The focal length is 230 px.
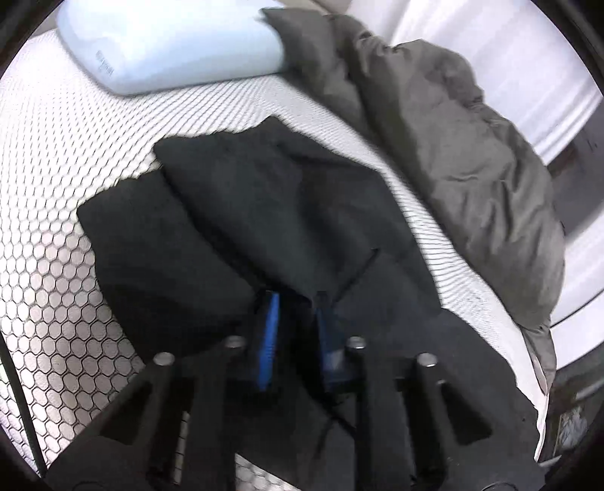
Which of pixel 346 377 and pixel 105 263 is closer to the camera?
pixel 346 377

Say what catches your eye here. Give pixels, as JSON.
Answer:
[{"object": "pale blue pillow", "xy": [170, 42]}, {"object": "honeycomb-patterned mattress", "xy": [49, 196]}, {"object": "black pants", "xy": [272, 212]}]

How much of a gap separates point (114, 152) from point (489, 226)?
2.088 feet

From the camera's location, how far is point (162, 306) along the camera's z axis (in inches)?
4.37

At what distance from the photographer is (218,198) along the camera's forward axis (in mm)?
144

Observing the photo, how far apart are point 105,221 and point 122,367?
0.301 feet

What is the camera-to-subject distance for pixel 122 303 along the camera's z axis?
10.4cm

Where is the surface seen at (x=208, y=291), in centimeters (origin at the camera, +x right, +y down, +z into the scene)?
(-5.0, 2.8, 12.3)

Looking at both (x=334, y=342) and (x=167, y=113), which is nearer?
(x=334, y=342)

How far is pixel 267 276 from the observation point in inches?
5.27

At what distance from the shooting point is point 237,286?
13.0cm

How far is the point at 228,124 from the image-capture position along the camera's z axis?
249mm

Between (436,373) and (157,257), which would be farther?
(157,257)

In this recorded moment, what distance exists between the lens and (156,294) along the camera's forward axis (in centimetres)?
11.2

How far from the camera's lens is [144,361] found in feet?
0.33

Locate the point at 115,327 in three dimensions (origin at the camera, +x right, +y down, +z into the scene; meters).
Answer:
(-0.107, 0.050, 0.099)

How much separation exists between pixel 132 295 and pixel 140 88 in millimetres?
257

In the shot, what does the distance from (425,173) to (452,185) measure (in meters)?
0.07
